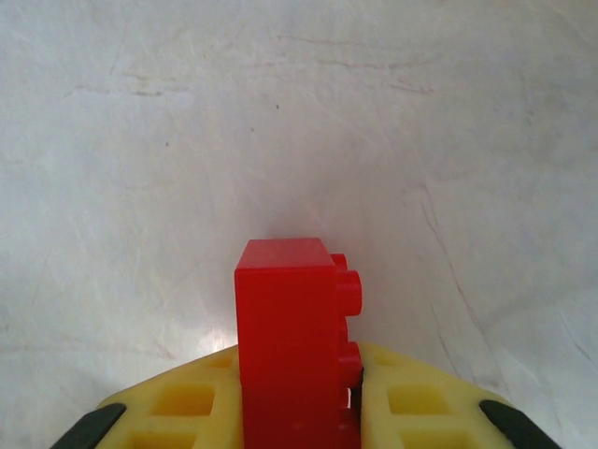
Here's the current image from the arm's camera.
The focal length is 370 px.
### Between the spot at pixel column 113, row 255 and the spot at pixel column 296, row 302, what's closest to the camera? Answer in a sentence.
Checking the spot at pixel column 113, row 255 against the spot at pixel column 296, row 302, the one with less depth is the spot at pixel column 296, row 302.

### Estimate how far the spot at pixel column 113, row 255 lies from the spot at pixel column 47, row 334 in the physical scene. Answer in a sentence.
A straight line from the spot at pixel column 47, row 334 to the spot at pixel column 113, row 255 would be 4.0cm long.

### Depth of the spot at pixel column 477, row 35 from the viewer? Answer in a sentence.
The spot at pixel column 477, row 35 has a depth from the camera of 8.8cm.

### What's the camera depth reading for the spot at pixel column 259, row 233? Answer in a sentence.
The depth of the spot at pixel column 259, row 233 is 10.5cm.

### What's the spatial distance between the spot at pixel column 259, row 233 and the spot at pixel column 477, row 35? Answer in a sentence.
The Euclidean distance from the spot at pixel column 259, row 233 to the spot at pixel column 477, row 35 measures 7.5cm.

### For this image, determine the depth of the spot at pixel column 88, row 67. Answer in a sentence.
The camera sees the spot at pixel column 88, row 67 at a depth of 10.7cm.

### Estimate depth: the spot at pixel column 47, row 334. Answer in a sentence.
The depth of the spot at pixel column 47, row 334 is 12.4cm.

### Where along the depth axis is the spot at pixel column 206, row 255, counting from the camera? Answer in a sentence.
The distance between the camera and the spot at pixel column 206, row 255 comes out to 10.9cm.

